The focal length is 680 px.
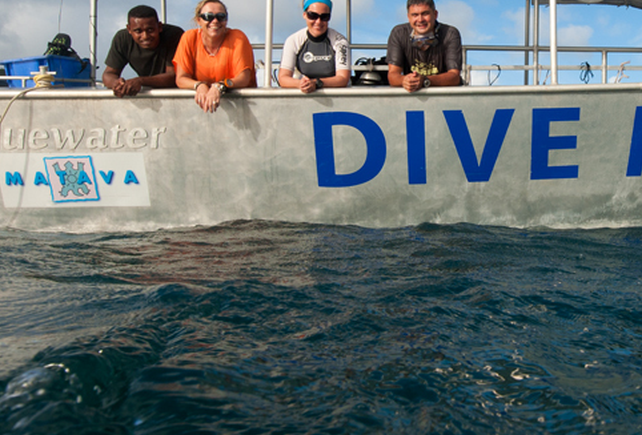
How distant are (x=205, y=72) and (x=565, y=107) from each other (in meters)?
2.86

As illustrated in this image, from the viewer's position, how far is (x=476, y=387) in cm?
198

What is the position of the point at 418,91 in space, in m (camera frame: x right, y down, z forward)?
(0.74, -0.95, 5.09)

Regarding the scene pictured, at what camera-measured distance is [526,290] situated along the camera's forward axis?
3109 millimetres

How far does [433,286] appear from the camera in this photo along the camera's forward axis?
323cm

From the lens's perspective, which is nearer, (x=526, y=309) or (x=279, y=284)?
(x=526, y=309)

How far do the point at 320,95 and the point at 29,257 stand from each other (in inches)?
81.7

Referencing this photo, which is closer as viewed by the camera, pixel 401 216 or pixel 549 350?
pixel 549 350

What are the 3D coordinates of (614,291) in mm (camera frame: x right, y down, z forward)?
(1358, 360, 3050)

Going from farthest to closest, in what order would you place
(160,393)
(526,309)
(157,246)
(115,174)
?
(115,174) → (157,246) → (526,309) → (160,393)

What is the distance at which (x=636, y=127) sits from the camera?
16.0ft

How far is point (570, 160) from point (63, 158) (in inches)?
158

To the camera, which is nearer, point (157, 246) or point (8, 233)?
point (157, 246)

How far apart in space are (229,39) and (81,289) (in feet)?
9.00

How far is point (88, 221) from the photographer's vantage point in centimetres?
613

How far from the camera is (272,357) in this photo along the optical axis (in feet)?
7.54

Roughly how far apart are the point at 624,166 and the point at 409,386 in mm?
3762

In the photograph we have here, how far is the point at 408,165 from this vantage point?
209 inches

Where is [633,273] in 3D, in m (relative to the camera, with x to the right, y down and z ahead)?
(1.65, 0.32, 3.45)

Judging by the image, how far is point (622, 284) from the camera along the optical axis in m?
3.21

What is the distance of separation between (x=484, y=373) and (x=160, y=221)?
4.25 meters

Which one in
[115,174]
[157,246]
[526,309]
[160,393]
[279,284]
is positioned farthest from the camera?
[115,174]

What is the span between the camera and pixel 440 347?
7.65 feet
